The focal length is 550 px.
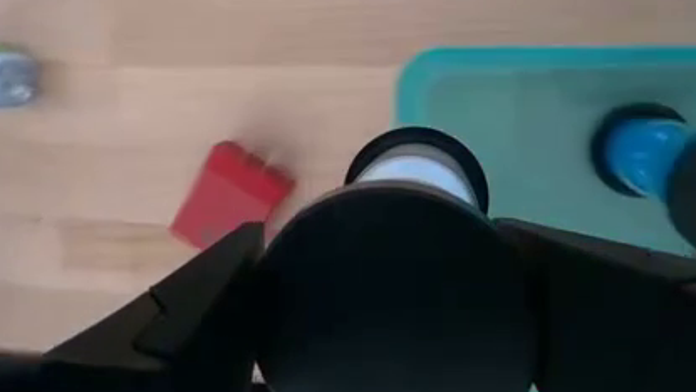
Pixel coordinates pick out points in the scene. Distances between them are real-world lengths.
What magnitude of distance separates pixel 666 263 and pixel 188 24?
11.02 inches

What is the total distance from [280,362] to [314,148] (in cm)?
21.6

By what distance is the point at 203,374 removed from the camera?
0.069 meters

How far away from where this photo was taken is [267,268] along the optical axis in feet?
0.295

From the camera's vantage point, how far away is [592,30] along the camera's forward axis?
264 millimetres

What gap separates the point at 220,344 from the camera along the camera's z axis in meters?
0.075

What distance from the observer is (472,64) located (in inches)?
10.89

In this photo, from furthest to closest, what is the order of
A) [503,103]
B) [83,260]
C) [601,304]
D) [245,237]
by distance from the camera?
[83,260], [503,103], [245,237], [601,304]

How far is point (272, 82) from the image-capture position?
29.6 centimetres

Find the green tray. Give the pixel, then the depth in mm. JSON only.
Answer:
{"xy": [535, 121], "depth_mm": 279}

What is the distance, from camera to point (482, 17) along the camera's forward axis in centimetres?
27.1

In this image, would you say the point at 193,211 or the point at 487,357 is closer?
the point at 487,357

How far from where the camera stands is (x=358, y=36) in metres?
0.283

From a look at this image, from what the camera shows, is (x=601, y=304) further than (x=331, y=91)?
No

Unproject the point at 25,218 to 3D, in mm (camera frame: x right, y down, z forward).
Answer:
(-205, 14, 342)

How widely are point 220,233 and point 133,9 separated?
138 millimetres

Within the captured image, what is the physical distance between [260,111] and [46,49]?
0.455 ft

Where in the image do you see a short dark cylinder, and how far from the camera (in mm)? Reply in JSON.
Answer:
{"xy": [398, 299], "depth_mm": 87}

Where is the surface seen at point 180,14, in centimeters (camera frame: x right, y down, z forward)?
(-9.4, -10.2, 29.6)
